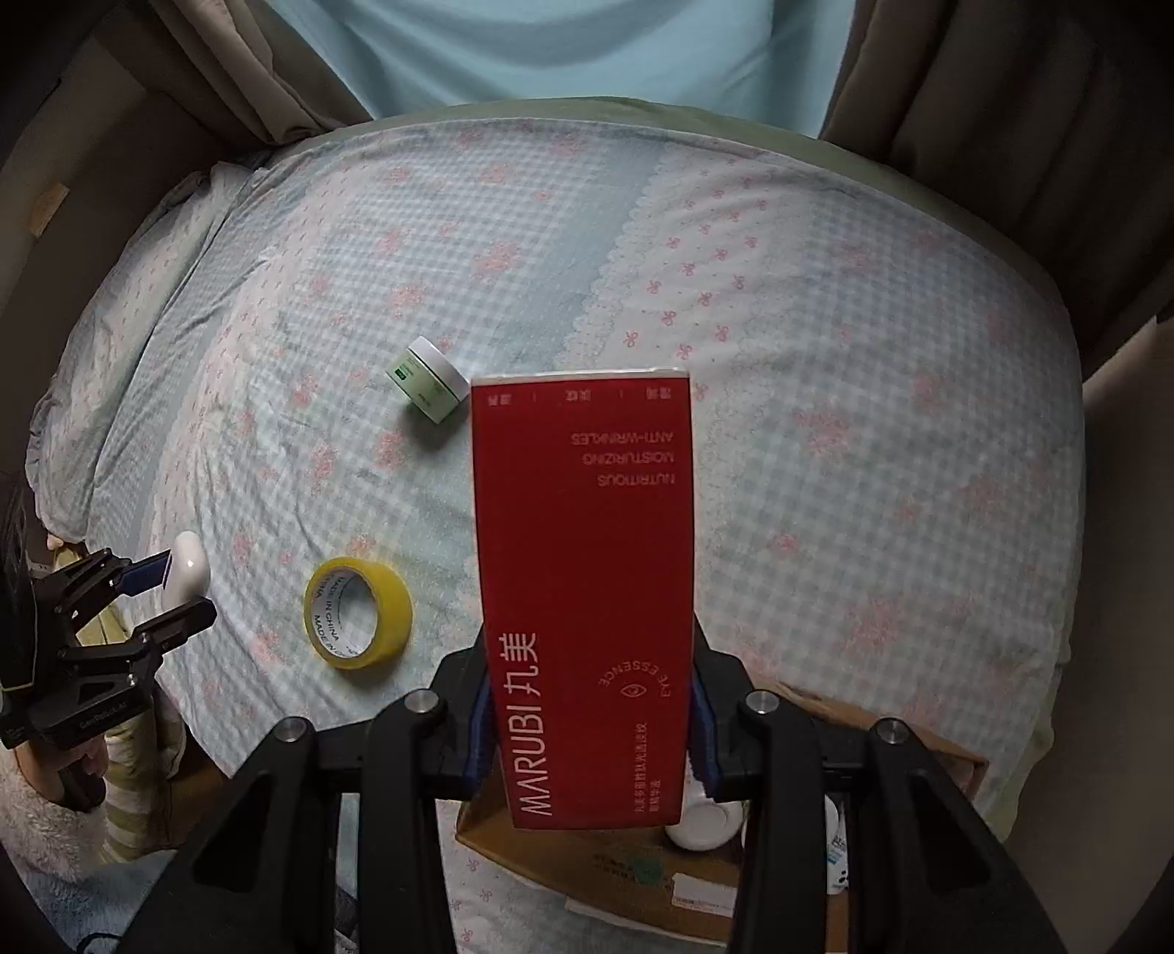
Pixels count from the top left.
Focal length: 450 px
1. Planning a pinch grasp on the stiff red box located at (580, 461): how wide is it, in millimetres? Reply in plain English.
The width of the stiff red box located at (580, 461) is 40 millimetres.
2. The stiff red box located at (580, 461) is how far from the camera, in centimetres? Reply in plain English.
Along the camera's viewing axis, the stiff red box located at (580, 461) is 8.1 centimetres out.
